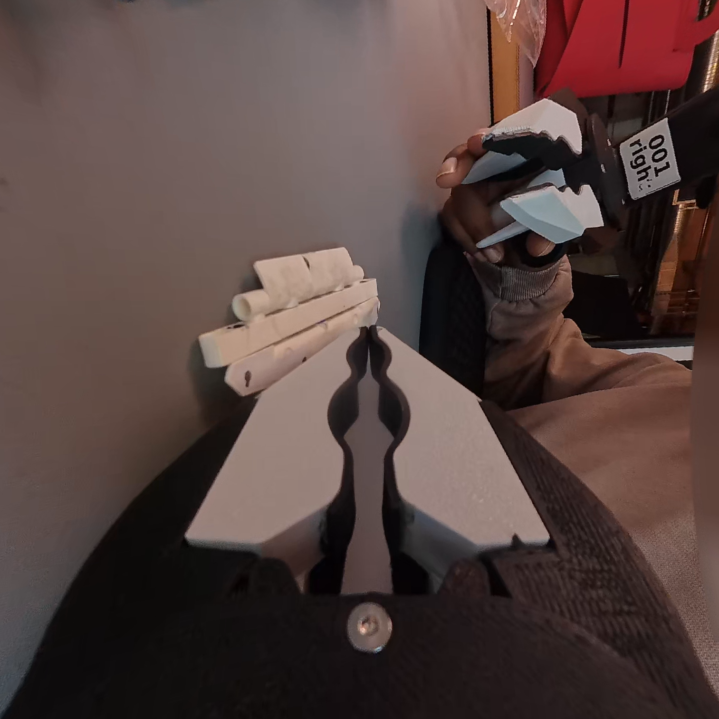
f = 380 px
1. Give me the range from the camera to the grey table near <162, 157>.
Its depth is about 3.6 inches.
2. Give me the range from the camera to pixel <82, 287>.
Its depth is about 3.0 inches.
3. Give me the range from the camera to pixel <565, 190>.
Its depth is about 7.5 inches.
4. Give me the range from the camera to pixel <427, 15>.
Its depth is about 10.2 inches.
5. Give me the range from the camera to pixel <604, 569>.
Its depth is about 2.3 inches.
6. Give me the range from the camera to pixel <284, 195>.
Its depth is about 5.1 inches.
